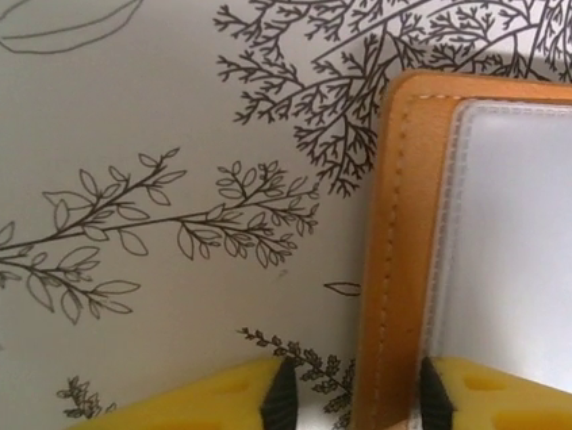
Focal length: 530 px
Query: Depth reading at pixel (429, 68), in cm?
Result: 8.6 centimeters.
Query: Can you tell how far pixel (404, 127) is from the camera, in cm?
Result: 8.3 centimeters.
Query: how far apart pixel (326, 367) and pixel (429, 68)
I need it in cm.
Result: 5.6 centimeters.
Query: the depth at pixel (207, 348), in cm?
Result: 9.2 centimeters.
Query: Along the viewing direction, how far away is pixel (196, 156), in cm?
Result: 8.4 centimeters.
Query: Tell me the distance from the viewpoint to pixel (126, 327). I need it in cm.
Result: 8.9 centimeters.
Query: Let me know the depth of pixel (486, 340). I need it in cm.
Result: 9.7 centimeters.
